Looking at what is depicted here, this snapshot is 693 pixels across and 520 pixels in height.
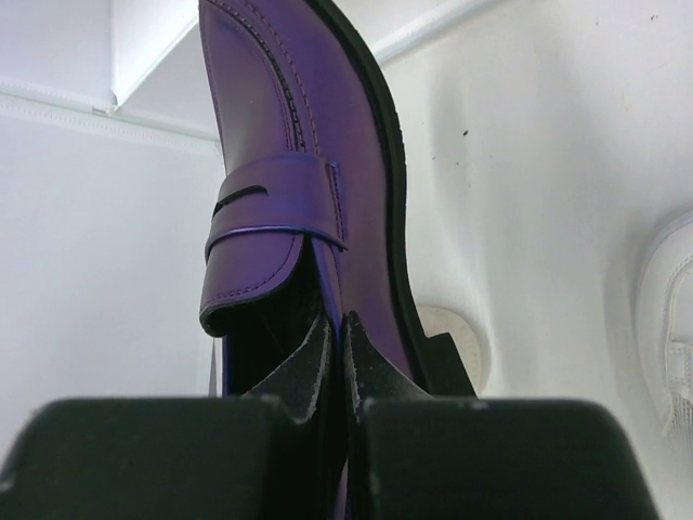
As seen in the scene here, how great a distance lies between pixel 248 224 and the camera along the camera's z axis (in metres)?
0.141

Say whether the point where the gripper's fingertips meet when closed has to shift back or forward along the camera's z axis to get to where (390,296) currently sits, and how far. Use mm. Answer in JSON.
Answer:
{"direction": "forward", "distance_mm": 21}

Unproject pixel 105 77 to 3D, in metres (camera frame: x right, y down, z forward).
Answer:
(-0.249, -0.191, 0.436)

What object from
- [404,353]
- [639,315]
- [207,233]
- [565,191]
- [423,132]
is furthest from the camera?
[207,233]

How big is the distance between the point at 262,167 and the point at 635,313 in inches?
8.99

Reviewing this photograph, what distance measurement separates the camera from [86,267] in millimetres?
453

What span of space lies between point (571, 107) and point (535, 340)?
0.507ft

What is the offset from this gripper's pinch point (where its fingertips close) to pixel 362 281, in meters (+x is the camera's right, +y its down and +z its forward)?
(0.008, -0.013, 0.007)

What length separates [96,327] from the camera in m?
0.474

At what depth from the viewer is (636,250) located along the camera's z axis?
24.5 cm

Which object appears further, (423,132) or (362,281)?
(423,132)

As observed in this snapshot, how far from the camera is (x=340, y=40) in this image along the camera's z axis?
18.8 centimetres

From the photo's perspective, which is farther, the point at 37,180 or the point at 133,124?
the point at 133,124

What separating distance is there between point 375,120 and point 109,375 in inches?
18.27

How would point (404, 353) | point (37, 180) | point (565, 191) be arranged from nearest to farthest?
point (404, 353), point (565, 191), point (37, 180)

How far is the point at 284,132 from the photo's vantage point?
0.160 metres

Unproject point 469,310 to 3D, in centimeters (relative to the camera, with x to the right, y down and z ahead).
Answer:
(9.5, 3.7, 32.2)

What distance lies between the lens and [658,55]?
0.238 metres

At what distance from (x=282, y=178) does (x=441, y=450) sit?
0.422ft

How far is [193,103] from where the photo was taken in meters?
0.469

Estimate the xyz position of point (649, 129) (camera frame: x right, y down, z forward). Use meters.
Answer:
(0.175, -0.076, 0.241)

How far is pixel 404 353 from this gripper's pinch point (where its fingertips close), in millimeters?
37

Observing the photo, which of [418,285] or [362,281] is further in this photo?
[418,285]

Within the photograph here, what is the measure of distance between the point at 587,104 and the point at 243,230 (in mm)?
240

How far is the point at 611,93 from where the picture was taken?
0.255 metres

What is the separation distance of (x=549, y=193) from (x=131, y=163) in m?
0.418

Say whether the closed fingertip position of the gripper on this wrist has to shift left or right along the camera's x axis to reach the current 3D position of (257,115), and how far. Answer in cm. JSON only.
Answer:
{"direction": "left", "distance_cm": 3.3}
